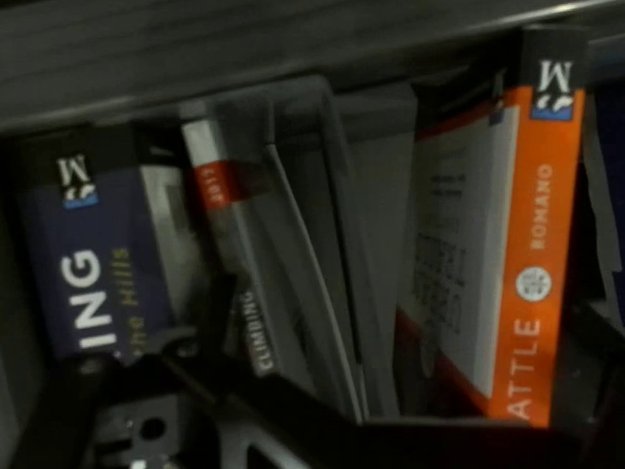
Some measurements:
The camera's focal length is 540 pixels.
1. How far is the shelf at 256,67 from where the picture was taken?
0.120 m
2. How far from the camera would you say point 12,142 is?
0.132 m
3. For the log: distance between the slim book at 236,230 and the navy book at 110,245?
0.040 m
